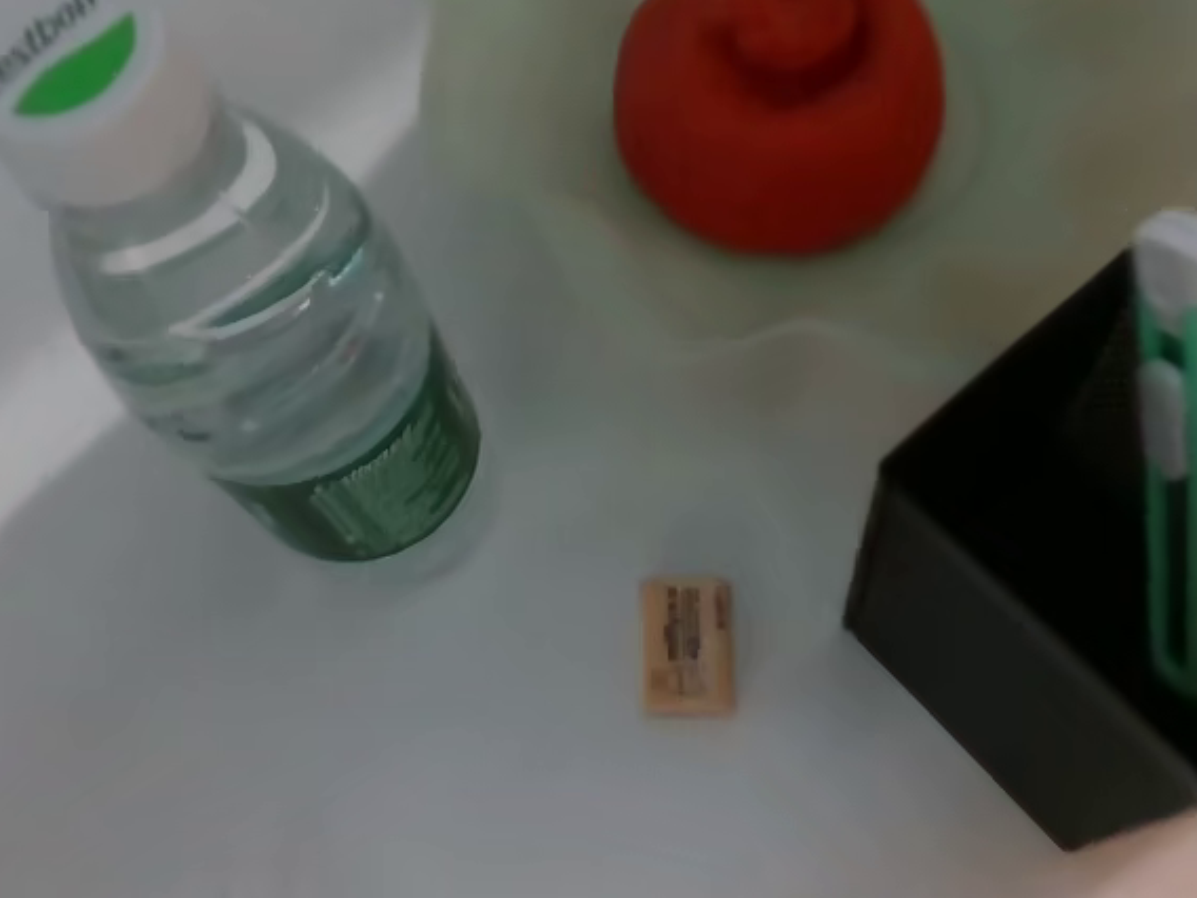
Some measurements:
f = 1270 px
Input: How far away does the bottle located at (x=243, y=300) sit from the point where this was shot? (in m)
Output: ~0.210 m
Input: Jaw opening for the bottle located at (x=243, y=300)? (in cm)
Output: ~5.3 cm
